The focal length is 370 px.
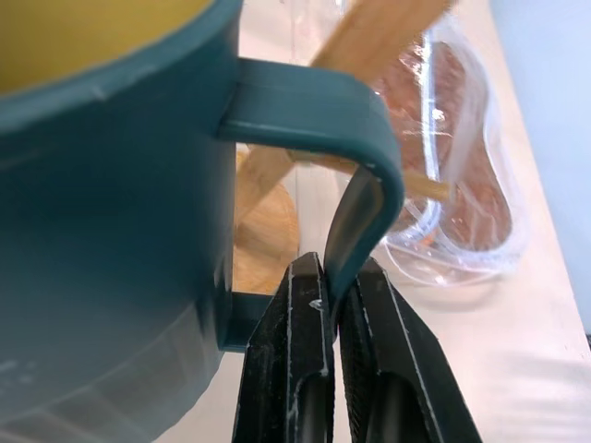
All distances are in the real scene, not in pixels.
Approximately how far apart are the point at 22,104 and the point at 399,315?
65 mm

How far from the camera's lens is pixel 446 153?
26.3 cm

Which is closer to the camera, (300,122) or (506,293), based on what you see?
(300,122)

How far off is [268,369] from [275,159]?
9.9 cm

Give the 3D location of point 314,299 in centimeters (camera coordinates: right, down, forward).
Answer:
(0.5, 1.5, 7.0)

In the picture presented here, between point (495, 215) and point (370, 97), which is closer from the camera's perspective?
point (370, 97)

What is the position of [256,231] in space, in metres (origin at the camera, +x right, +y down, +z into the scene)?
(-0.024, 0.007, 0.261)

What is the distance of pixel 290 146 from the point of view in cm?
5.5

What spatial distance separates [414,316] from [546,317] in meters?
0.383

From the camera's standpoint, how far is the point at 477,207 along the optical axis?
279 millimetres

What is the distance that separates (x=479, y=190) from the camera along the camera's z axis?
0.925 ft

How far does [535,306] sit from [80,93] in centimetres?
42.6

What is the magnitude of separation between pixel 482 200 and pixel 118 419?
28.3 centimetres

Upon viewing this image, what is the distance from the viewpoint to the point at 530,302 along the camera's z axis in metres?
0.357

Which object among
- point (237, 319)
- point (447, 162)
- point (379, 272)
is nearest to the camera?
point (379, 272)

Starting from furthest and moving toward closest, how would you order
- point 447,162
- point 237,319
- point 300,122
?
point 447,162 > point 237,319 > point 300,122

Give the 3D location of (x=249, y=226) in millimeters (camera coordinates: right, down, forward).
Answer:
(-29, 4, 259)

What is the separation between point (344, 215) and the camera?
0.075 meters

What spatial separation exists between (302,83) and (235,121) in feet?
0.048

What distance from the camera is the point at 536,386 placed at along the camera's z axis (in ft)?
1.060

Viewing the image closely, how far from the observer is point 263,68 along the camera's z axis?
6.2 cm

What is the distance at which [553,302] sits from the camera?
374 millimetres
